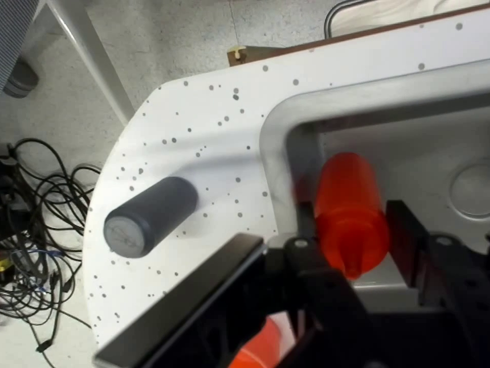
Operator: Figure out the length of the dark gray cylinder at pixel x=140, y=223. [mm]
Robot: About 59 mm
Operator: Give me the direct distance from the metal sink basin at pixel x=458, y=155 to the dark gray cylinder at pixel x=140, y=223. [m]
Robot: About 0.200 m
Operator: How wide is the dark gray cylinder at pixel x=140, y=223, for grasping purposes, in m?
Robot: About 0.026 m
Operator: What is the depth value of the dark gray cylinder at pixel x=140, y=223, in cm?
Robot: About 17.9 cm
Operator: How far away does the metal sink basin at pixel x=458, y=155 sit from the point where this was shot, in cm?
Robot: About 25.0 cm
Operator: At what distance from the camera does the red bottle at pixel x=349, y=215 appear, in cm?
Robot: About 15.7 cm
